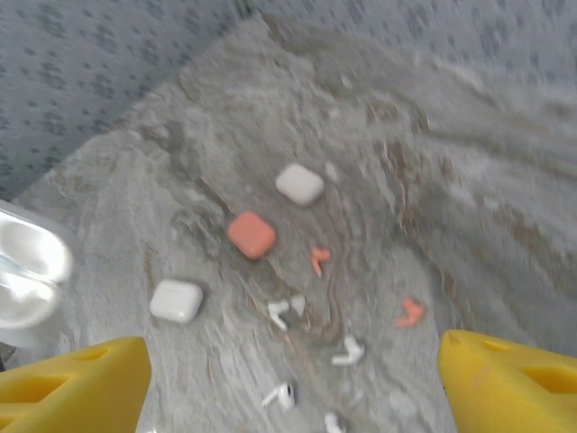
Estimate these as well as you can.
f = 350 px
Distance of the surface at (77, 210) relative to the surface at (320, 261) in cm?
Answer:
approx. 40.2 centimetres
What is the depth value of the surface at (522, 340) in cm?
Answer:
approx. 30.2 centimetres
For this image, determine the depth of the surface at (77, 210). I need it in cm.
Answer:
approx. 54.8 centimetres
How far do you reckon the surface at (425, 225) is from the surface at (434, 109) in cm?
Answer:
approx. 18.4 centimetres
How far is the surface at (425, 225) from me, looking through this camera in cm?
Answer:
approx. 38.4 centimetres
Camera-wise, the surface at (320, 261) or the surface at (434, 109), which is closer?
Answer:
the surface at (320, 261)
If you stretched a string from the surface at (182, 346) straight to the surface at (316, 336), how long would it be in cm?
Answer:
approx. 14.8 centimetres
Tell me the distance between the camera and the surface at (316, 336). I need it in cm.
Answer:
approx. 34.9 centimetres
